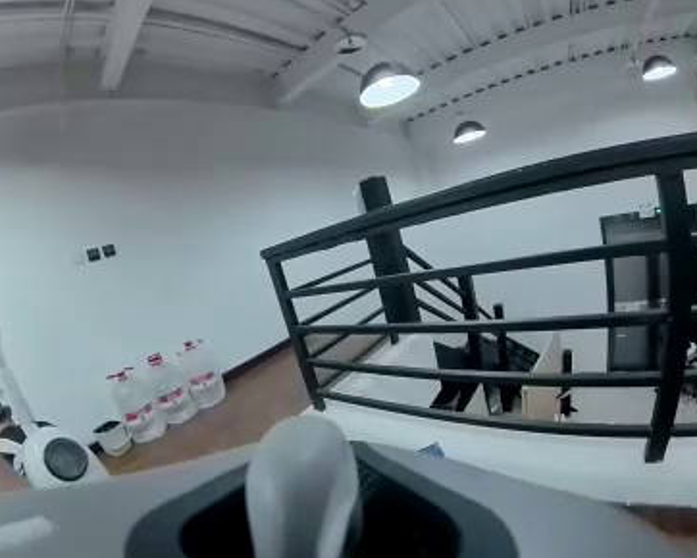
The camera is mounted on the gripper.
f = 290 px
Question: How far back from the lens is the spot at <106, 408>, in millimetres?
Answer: 1635mm from the camera.

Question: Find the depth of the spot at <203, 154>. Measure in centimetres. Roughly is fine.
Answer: About 240cm from the camera.

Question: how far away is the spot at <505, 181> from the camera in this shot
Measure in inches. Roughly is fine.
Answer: Approximately 27in.

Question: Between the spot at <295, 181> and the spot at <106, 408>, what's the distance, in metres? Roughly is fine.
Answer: Somewhere around 2.90m.

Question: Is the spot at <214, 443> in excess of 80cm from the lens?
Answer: yes

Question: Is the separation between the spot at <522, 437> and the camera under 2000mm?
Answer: yes

